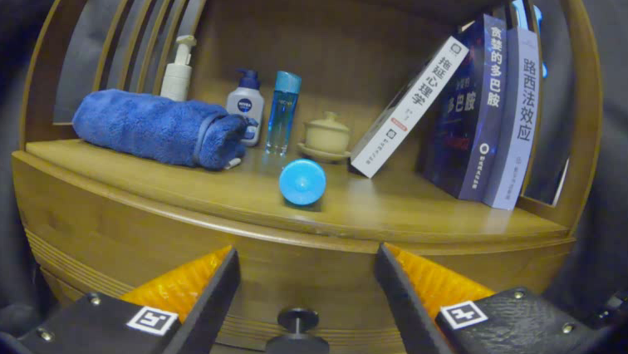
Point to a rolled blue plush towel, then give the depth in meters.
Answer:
(156, 128), 0.196 meters

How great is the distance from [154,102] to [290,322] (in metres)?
0.231

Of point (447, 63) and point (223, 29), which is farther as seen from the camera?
point (223, 29)

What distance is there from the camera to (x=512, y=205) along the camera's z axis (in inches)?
9.76

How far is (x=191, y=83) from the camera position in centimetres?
45.5

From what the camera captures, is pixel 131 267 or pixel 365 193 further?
pixel 365 193

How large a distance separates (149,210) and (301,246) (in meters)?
0.092

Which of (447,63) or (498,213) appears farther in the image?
(447,63)

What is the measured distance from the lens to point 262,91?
1.500 feet

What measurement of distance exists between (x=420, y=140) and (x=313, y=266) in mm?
400

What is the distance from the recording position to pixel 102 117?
0.188 m

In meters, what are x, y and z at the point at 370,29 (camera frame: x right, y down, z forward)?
(0.111, -0.317, 0.437)

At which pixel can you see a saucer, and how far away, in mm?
(323,156), 382 mm

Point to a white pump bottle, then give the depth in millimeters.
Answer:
(178, 69), 354 millimeters

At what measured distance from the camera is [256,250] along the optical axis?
0.147m

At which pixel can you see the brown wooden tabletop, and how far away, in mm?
[418, 208], 222 mm

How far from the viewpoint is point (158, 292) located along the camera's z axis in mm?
90

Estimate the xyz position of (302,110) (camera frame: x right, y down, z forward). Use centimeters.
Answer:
(-2.0, -13.6, 47.6)

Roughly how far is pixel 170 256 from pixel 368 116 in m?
0.428

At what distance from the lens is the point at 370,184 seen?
29.5 centimetres

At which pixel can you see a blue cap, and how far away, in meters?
[303, 184], 0.176 meters

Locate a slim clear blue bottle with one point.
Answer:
[282, 111]

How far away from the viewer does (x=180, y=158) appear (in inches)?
8.21
